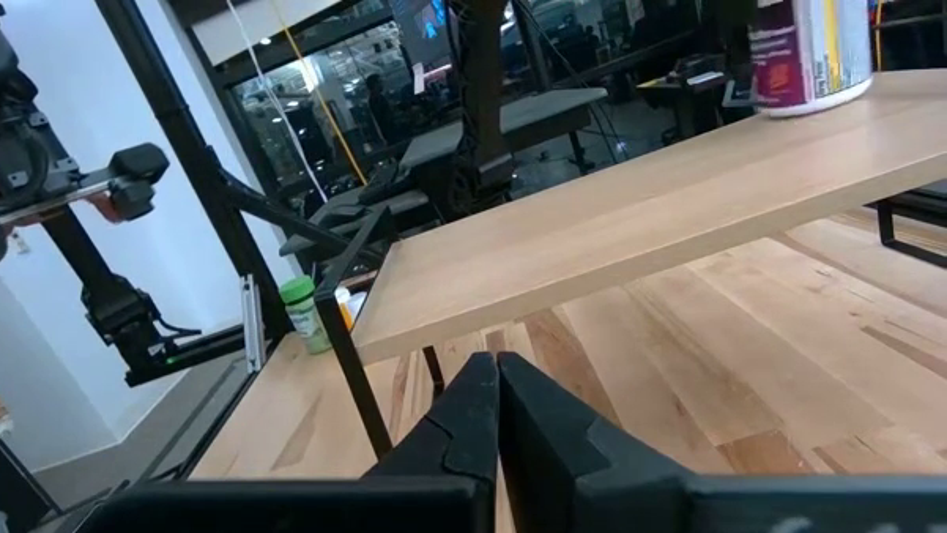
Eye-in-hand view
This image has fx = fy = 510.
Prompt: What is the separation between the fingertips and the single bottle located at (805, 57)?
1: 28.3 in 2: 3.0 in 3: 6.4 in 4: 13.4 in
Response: 4: 13.4 in

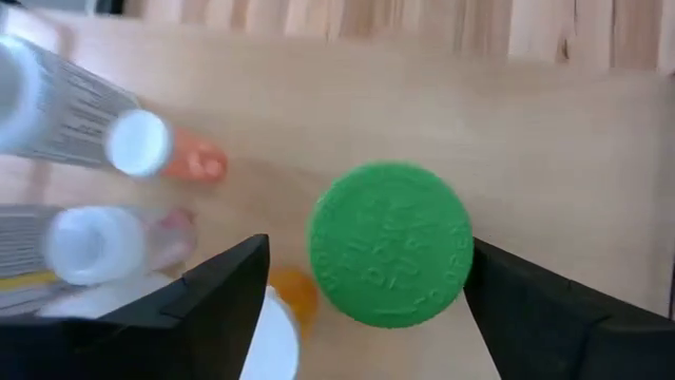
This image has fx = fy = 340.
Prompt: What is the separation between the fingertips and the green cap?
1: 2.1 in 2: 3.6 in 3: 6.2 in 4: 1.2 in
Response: 4: 1.2 in

